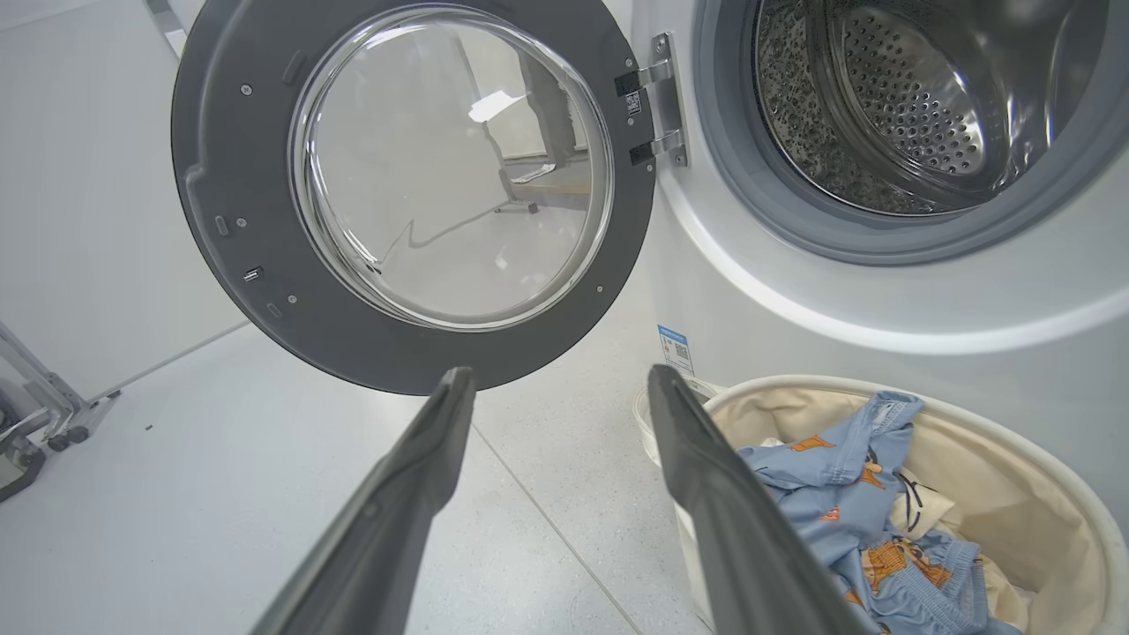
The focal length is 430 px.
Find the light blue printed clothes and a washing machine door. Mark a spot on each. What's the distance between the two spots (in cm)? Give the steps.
Light blue printed clothes: at (848, 519), depth ≈ 31.6 cm
Washing machine door: at (257, 212), depth ≈ 36.7 cm
Offset across the image ≈ 53.1 cm
Depth offset = 36.7 − 31.6 = 5.1 cm
Total distance = √(offset across the image² + depth offset²) = √(53.1² + 5.1²) = 53.3 cm
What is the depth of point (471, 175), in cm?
42.2
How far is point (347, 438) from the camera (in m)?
0.973
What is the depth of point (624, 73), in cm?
46.4
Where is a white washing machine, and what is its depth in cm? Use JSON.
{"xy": [883, 290], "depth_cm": 40.2}
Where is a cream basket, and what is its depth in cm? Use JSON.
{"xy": [997, 493], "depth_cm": 33.9}
